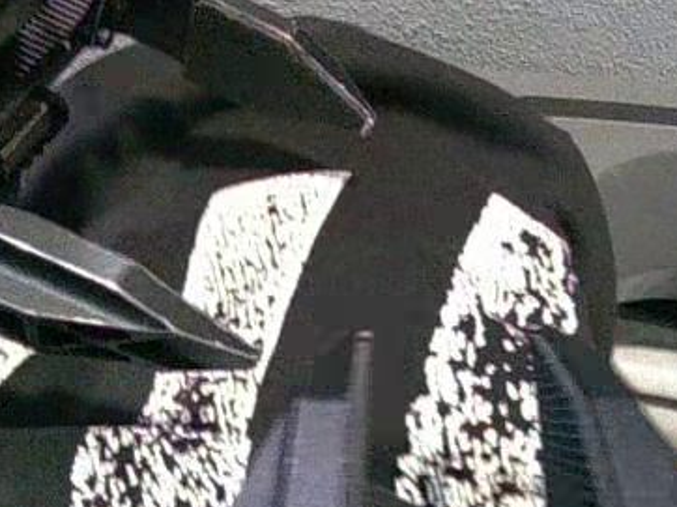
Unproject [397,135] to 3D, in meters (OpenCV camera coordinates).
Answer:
(0.018, -0.035, 0.224)

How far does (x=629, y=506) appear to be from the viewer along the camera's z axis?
0.231 feet

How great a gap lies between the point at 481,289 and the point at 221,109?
93 millimetres

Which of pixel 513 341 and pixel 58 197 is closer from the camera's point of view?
pixel 513 341

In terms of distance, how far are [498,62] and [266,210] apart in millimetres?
291

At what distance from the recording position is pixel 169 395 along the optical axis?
180 mm

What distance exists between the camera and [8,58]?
0.532ft

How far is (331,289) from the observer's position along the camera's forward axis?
0.605 feet

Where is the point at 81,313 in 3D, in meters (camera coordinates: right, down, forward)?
(-0.046, 0.011, 0.136)

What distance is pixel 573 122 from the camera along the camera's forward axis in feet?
0.92

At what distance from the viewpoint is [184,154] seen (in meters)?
0.22

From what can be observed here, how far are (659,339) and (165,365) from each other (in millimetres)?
292

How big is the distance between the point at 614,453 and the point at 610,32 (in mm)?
410

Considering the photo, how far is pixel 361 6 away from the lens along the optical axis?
1.380 ft

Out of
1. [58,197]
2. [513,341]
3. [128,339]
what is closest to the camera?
[128,339]

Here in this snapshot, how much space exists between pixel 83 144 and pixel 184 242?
4.5cm

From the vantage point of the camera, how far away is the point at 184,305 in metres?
0.14

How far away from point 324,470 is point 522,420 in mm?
96

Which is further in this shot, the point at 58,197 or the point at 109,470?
the point at 58,197

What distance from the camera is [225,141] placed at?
0.22 m

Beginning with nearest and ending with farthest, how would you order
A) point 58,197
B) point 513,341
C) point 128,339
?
point 128,339 → point 513,341 → point 58,197

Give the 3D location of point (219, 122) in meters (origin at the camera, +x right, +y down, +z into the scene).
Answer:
(-0.034, -0.038, 0.219)
